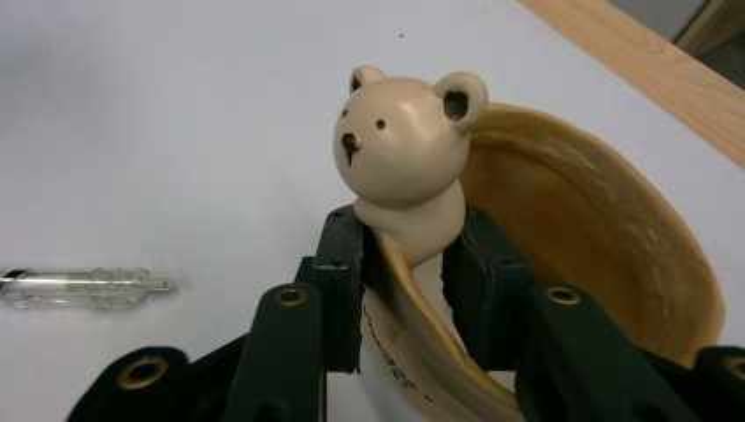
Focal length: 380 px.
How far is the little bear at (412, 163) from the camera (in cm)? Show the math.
Real size ≈ 2.5 cm
Edges: (335, 148), (459, 173)
Size in the image = sqrt((459 - 335)^2 + (173 - 148)^2) = 126 px
Distance from the camera = focal length * real size / size in the image = 380 * 2.5 / 126 = 7.5 cm
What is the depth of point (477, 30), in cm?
25.0
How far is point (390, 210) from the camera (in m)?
0.081
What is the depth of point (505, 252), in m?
0.078
